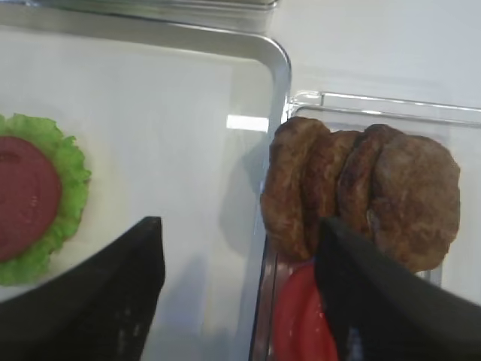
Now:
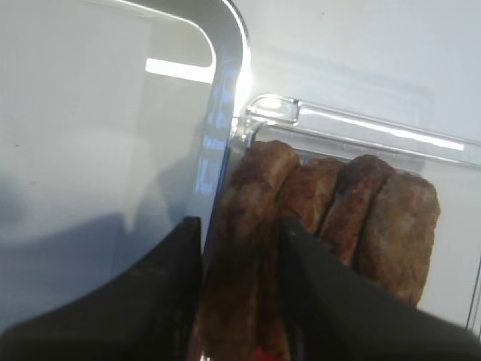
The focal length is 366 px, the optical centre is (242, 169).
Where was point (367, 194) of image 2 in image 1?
[375, 144]
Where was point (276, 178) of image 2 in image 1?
[303, 134]
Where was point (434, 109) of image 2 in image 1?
[450, 95]
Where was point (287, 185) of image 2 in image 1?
[315, 140]
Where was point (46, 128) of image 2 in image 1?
[175, 133]
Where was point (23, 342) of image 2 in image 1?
on the gripper
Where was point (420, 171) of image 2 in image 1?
[445, 144]
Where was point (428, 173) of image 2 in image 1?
[453, 145]
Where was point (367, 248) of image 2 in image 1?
[376, 177]
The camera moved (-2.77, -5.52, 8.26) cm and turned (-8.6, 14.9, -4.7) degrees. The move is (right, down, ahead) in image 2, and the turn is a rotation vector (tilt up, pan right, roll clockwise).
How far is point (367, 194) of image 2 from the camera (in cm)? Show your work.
Match in image 1: (375, 144)
Lens distortion: small
With the camera's turn undone = (375, 144) rotated by (8.6, -14.9, 4.7) degrees = (280, 98)
Shift in y = 98 - 194 = -96 px
Pixels from centre = 98 - 169 = -71 px
Depth = (focal length * move down - pixels from centre * move ahead) / shift = (366 * (-5.52) - (-71) * 8.26) / (-96) = (-2020.32 - (-586.46)) / (-96) = -1433.86 / (-96) = 14.9 cm
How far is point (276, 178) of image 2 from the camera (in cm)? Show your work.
Match in image 1: (303, 134)
Lens distortion: small
With the camera's turn undone = (303, 134) rotated by (8.6, -14.9, 4.7) degrees = (212, 79)
Shift in y = 79 - 178 = -99 px
Pixels from centre = 79 - 169 = -90 px
Depth = (focal length * move down - pixels from centre * move ahead) / shift = (366 * (-5.52) - (-90) * 8.26) / (-99) = (-2020.32 - (-743.4)) / (-99) = -1276.92 / (-99) = 12.9 cm
